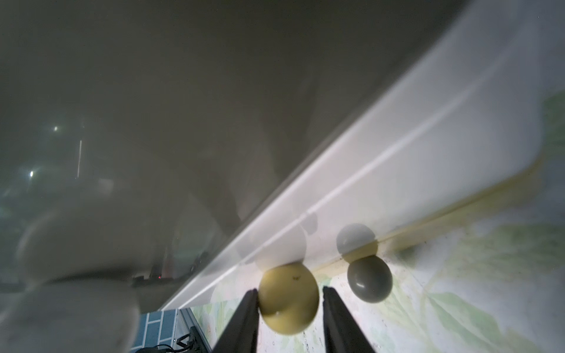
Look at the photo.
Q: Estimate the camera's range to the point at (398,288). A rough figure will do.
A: Estimated at 15 centimeters.
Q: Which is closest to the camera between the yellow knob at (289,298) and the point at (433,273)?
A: The nearer one is the yellow knob at (289,298).
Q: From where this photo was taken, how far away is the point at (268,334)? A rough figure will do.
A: Its depth is about 27 centimeters.
